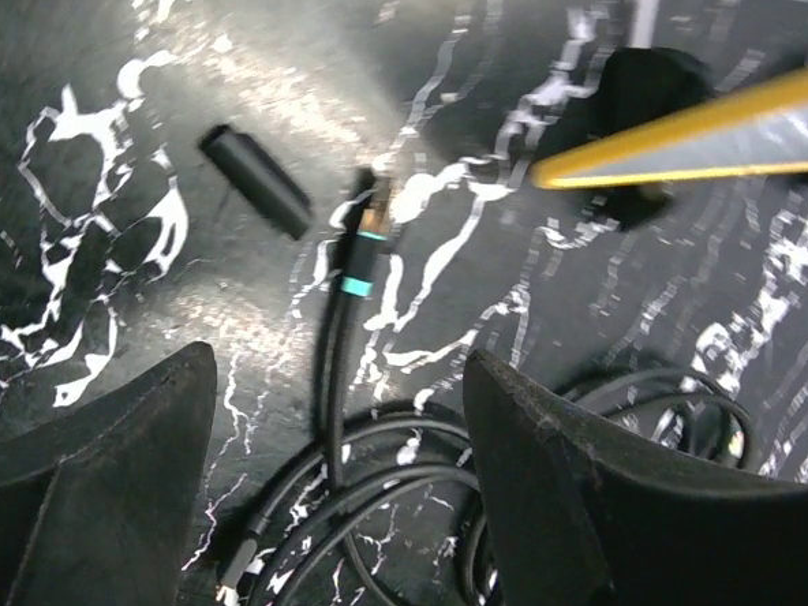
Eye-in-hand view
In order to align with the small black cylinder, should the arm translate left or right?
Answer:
Left.
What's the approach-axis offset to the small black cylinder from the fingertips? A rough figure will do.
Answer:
Roughly 62 millimeters.
